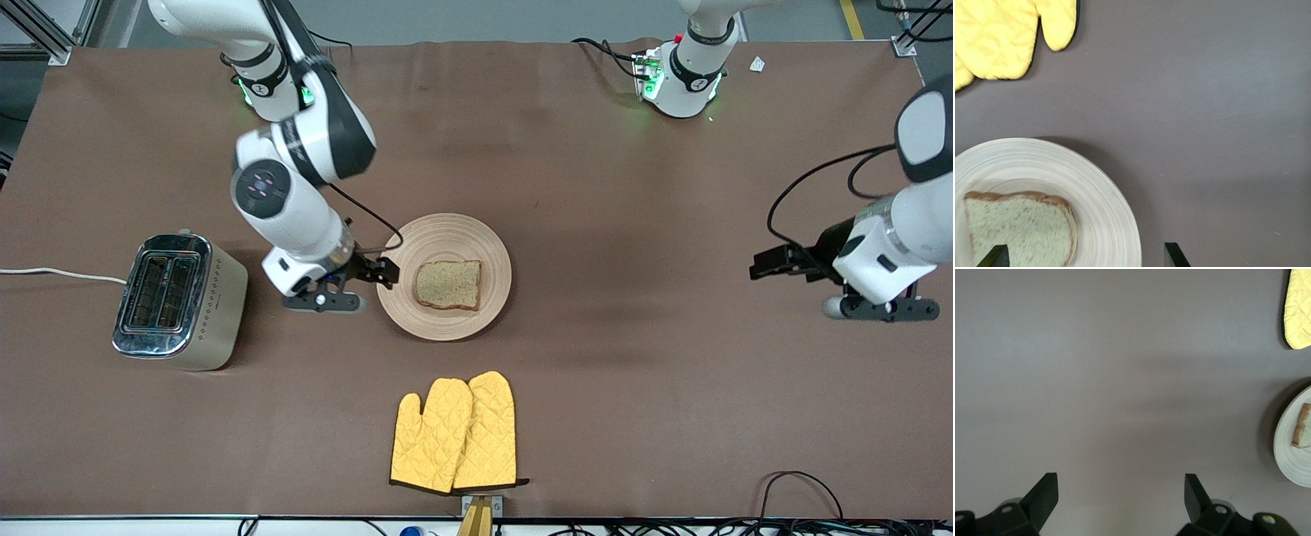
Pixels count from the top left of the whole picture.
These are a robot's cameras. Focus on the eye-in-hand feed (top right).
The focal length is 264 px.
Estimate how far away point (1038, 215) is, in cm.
33.7
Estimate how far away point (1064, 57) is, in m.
0.342
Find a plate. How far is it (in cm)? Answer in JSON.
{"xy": [1105, 213], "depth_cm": 32.9}
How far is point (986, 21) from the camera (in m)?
0.317
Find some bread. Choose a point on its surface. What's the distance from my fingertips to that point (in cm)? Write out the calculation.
Where the fingertips would meet: at (1086, 248), depth ≈ 16.4 cm
Bread: at (1017, 230), depth ≈ 34.4 cm
Forward = object depth - fingertip depth = 34.4 - 16.4 = 18.0 cm
Right of the fingertips ≈ -10.2 cm
Down from the fingertips ≈ 4.3 cm
Straight-line distance = sqrt(forward^2 + right^2 + down^2) = sqrt(18.0^2 + (-10.2)^2 + 4.3^2) = 21.1 cm
